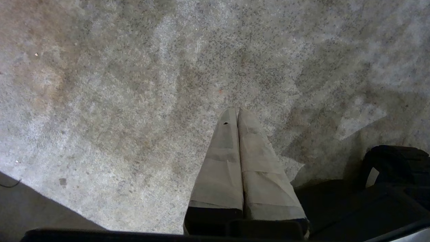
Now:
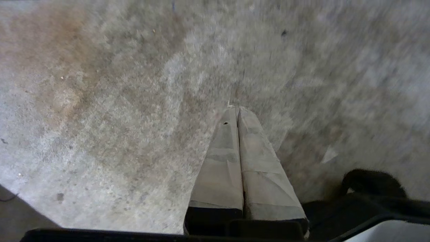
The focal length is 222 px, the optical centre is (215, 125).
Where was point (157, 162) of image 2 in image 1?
[157, 144]
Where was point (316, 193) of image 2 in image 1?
[333, 170]
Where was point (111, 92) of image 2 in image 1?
[96, 68]
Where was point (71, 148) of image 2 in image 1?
[63, 133]
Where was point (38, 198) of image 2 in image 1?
[41, 183]
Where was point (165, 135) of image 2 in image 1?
[163, 114]
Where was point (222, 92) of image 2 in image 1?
[226, 62]
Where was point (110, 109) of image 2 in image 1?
[98, 89]
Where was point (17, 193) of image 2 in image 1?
[19, 180]
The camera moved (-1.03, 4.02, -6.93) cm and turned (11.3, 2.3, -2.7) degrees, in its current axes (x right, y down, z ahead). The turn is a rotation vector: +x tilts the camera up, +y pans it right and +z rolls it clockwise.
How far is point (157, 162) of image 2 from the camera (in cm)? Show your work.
Same point in image 1: (157, 144)
Lens distortion: small
Without the rotation = (157, 144) rotated by (-11.3, -2.3, 2.7) degrees = (143, 187)
Disparity in y = 187 - 162 = 25 px
Pixels from centre = 187 - 125 = 62 px
Depth = (focal length * move down - pixels from centre * move ahead) / disparity = (222 * 4.02 - 62 * (-6.93)) / 25 = (892.44 - (-429.66)) / 25 = 1322.1 / 25 = 52.9 cm
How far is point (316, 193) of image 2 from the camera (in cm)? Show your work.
Same point in image 1: (333, 170)
Lens distortion: small
Without the rotation = (333, 170) rotated by (-11.3, -2.3, 2.7) degrees = (326, 222)
Disparity in y = 222 - 193 = 29 px
Pixels from centre = 222 - 125 = 97 px
Depth = (focal length * move down - pixels from centre * move ahead) / disparity = (222 * 4.02 - 97 * (-6.93)) / 29 = (892.44 - (-672.21)) / 29 = 1564.65 / 29 = 54.0 cm
